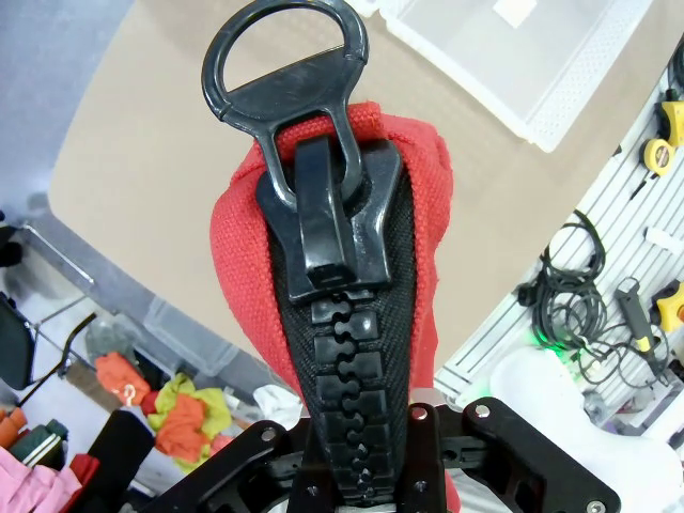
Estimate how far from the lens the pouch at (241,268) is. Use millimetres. 85 millimetres
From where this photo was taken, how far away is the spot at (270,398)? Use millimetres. 1579 millimetres
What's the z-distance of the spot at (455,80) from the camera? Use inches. 15 inches
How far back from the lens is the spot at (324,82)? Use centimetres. 8 centimetres
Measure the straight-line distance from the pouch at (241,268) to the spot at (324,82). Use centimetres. 5 centimetres
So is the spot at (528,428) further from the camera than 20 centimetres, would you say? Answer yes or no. No
